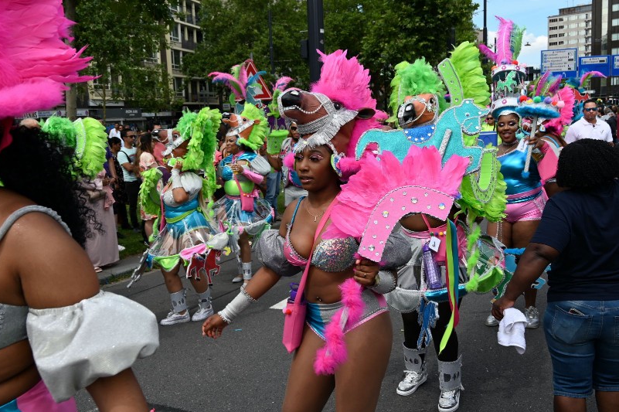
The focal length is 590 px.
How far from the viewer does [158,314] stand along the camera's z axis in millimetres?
6435

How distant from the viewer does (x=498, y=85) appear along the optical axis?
6112 millimetres

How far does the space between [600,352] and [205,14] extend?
36.6 metres

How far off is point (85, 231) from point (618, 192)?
254cm

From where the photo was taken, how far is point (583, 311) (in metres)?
2.91

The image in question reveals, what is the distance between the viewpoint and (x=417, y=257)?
374 centimetres

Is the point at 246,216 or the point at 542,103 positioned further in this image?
the point at 246,216

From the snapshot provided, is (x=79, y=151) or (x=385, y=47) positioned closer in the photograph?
(x=79, y=151)

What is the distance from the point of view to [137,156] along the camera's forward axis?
37.5 feet

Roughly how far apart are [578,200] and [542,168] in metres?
2.50

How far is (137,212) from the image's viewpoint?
1103cm

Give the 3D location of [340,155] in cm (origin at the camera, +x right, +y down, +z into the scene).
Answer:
(15, -25, 294)

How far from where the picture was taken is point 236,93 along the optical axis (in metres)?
9.31

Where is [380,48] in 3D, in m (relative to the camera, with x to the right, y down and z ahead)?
(2.10, -4.67, 17.36)

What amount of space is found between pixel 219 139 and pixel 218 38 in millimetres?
29017

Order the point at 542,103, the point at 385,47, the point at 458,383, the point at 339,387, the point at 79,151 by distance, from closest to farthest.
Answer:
1. the point at 339,387
2. the point at 458,383
3. the point at 79,151
4. the point at 542,103
5. the point at 385,47

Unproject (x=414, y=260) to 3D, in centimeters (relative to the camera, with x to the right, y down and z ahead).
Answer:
(67, 34, 374)

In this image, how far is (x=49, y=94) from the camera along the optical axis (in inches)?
56.3

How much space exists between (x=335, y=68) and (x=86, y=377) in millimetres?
2176

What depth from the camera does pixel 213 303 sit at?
6.88 m

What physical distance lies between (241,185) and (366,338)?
4.90 meters

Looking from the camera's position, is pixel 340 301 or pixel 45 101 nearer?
pixel 45 101

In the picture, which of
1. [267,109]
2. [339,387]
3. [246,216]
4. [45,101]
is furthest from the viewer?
[267,109]
